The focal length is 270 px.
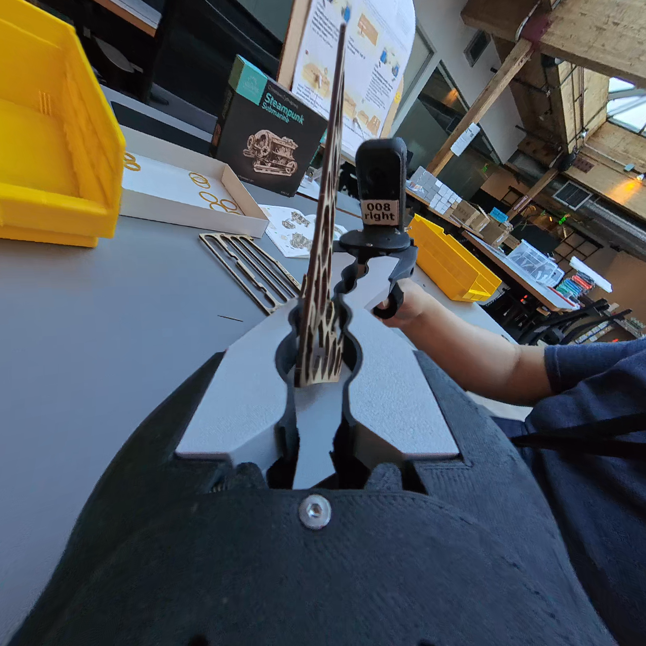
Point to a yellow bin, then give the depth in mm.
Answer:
(52, 140), 315 mm

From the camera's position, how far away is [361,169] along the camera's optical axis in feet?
0.830

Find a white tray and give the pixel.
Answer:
(175, 195)

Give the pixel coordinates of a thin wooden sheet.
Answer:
[323,279]

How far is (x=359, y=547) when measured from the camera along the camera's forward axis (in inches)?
1.80

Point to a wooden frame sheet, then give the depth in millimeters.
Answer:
(251, 269), 356 millimeters

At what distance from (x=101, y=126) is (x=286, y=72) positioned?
448 millimetres

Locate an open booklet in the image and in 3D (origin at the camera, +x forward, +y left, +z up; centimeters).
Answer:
[297,234], at (49.0, 4.7, 16.0)

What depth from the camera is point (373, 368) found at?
0.287 feet

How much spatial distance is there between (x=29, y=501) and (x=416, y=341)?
0.383 meters

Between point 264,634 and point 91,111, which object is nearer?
point 264,634

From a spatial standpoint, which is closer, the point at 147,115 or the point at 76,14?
the point at 147,115

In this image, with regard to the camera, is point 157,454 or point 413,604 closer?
point 413,604

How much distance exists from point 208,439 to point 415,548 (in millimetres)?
50

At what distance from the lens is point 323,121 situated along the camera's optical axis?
0.534 meters

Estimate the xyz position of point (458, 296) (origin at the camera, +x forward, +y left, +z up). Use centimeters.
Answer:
(76.6, -38.2, 7.5)

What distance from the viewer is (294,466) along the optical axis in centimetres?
20.9

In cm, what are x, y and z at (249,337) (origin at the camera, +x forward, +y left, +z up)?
(10.2, 2.8, -0.5)

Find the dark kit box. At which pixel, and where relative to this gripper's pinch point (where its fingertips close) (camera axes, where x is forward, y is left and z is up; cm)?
[269, 140], offset (35.9, 10.1, 33.1)

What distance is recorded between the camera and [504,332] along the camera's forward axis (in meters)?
0.843

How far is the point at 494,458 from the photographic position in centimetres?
6.2

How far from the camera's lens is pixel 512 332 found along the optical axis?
2.161 meters
